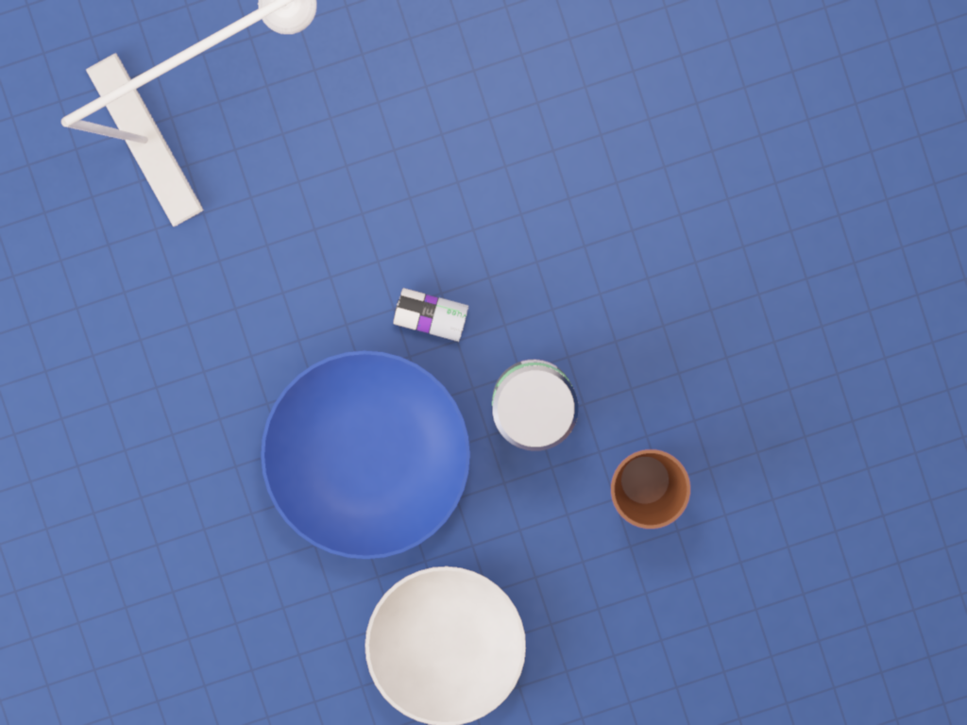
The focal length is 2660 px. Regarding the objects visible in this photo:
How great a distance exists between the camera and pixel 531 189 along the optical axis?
2.396 meters

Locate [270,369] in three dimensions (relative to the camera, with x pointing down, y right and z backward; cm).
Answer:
(0.6, -19.2, -240.5)

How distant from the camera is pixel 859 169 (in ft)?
7.856

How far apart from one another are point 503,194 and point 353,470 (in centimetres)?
28.3

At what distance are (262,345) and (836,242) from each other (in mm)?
525

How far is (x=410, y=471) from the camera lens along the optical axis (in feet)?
7.891

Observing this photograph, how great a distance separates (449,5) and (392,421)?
378 mm

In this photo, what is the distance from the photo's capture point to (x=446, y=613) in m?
2.412

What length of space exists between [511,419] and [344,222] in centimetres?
25.2

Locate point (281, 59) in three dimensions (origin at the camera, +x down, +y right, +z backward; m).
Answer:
(-0.272, -0.181, -2.390)

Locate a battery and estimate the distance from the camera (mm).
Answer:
(431,314), 2369 mm

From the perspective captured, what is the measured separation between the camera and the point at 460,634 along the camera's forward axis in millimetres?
2413

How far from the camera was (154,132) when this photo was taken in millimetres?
2381

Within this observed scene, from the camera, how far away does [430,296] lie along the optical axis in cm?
237.8

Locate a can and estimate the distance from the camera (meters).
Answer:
(534, 405), 2.296 meters

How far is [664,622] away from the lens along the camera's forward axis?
2416 mm
